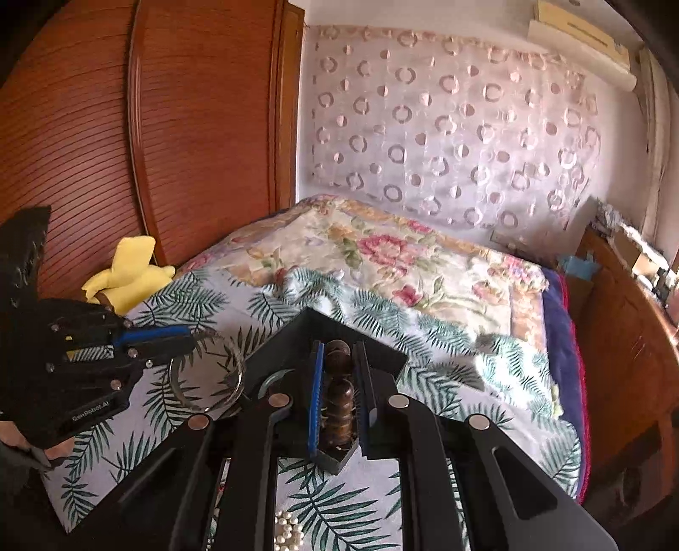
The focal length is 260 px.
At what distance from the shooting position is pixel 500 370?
0.565 m

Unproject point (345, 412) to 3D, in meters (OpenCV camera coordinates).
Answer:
(0.004, 0.064, 0.122)

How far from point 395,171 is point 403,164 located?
8.5 cm

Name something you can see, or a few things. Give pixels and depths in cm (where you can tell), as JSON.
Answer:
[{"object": "wooden wardrobe", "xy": [127, 148]}, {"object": "pearl bracelet", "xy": [289, 532]}, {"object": "dark wooden bead bracelet", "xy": [338, 396]}, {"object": "box", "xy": [382, 354], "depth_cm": 25.5}]

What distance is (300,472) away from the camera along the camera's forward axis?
19.5 centimetres

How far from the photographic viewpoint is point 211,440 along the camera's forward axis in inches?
2.40

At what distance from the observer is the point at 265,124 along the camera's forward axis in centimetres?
104.4

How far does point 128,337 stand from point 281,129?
1327 mm

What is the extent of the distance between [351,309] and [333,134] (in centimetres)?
173.2

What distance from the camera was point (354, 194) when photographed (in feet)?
6.919

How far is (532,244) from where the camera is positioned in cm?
157.1

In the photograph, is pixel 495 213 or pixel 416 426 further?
pixel 495 213

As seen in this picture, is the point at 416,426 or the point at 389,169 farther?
the point at 389,169

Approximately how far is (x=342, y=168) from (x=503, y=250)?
1.456 m

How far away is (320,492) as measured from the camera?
0.180m

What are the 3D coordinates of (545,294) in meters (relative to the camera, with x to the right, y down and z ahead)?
(0.925, 0.041, 0.895)

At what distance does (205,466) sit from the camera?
5.3 cm

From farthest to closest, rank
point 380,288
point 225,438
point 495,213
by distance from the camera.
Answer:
point 495,213 > point 380,288 > point 225,438
